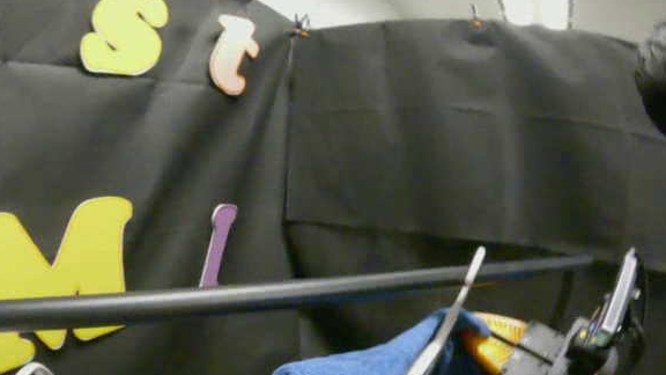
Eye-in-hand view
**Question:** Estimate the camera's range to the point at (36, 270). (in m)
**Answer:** Somewhere near 0.426 meters.

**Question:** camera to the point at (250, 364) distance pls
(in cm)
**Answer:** I'd estimate 92.8 centimeters.

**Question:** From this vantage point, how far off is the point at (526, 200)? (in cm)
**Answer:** The depth is 80.6 centimeters.

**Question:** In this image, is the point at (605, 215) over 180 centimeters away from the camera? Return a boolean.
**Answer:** false

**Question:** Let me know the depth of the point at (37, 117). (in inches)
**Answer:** The point at (37, 117) sits about 17.1 inches away.

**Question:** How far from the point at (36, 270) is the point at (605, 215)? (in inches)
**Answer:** That's roughly 45.3 inches.

